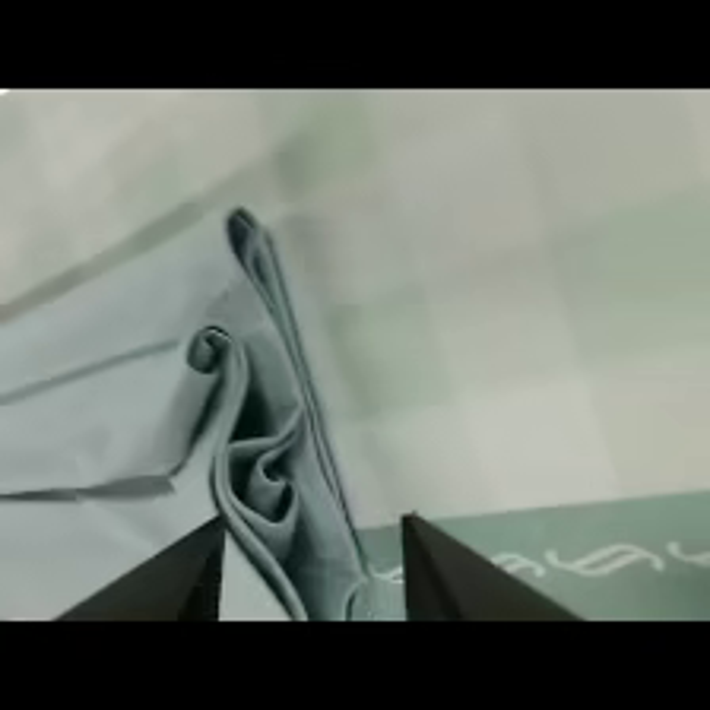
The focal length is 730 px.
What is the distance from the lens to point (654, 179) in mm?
195

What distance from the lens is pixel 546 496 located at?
9.49 inches

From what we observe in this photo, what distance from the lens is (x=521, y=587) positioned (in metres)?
0.15

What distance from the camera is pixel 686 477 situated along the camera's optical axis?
8.39 inches

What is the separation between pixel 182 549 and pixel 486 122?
151mm

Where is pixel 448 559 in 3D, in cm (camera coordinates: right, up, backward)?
(3.1, -3.7, -16.2)

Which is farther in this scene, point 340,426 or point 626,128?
point 340,426

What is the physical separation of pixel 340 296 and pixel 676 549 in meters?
0.14

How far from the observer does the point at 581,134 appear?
0.20 metres

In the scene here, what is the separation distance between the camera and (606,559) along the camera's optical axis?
0.23m

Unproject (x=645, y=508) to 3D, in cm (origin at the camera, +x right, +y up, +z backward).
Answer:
(10.3, -3.5, -22.3)

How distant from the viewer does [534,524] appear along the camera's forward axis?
246 mm

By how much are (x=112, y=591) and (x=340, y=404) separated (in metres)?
0.15

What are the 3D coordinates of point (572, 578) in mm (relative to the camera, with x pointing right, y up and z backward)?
(88, -61, -242)

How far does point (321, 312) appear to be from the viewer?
0.27 metres

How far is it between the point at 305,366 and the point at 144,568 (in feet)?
0.46

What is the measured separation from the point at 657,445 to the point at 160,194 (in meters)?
0.21

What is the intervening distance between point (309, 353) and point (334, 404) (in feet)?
0.07

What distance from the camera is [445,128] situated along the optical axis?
0.733 ft
